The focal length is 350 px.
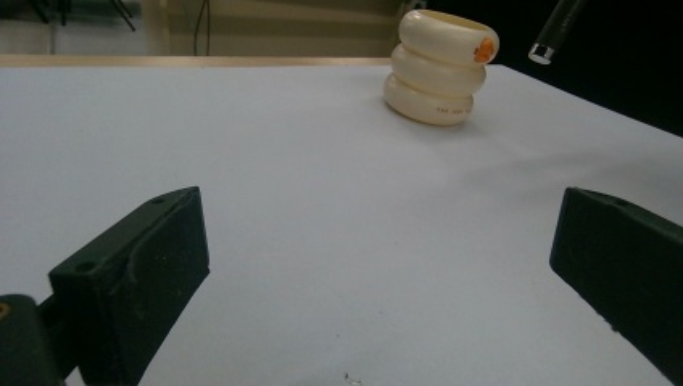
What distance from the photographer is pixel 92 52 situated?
2167mm

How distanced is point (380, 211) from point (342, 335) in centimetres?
9.8

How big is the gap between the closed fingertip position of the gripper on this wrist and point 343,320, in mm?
71

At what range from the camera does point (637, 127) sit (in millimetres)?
508

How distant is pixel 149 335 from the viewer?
0.211ft

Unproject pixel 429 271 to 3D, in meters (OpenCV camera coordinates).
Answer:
(0.050, 0.044, 0.196)

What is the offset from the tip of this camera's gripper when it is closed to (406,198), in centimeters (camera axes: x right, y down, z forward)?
(3.7, -0.2, 13.9)

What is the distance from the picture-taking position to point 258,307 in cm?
15.7

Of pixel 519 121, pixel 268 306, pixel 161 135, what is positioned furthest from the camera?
pixel 519 121

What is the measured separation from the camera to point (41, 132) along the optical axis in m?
0.229

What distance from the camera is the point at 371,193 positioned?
24.8cm

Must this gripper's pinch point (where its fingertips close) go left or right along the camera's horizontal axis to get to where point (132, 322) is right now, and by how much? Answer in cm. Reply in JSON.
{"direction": "left", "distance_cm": 4.6}

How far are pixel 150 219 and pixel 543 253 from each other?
237 mm

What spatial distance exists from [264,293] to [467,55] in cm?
28.5

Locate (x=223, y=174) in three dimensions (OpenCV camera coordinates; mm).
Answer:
(-78, -12, 233)

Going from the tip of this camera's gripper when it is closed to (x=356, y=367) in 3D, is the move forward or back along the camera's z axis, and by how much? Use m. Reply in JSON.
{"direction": "forward", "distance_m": 0.030}

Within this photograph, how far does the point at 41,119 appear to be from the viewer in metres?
0.242

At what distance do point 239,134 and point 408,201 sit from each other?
14.5 centimetres

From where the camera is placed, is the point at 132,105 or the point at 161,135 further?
the point at 132,105

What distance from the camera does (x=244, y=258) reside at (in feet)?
0.585

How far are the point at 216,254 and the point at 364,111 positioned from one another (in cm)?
24.4

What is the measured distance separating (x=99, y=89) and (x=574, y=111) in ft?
1.976

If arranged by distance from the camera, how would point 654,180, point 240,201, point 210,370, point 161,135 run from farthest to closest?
point 654,180, point 161,135, point 240,201, point 210,370

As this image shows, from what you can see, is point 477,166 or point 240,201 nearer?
point 240,201

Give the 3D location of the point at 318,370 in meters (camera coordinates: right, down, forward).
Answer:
(-0.009, 0.072, 0.139)

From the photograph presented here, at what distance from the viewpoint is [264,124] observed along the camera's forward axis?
0.303 meters
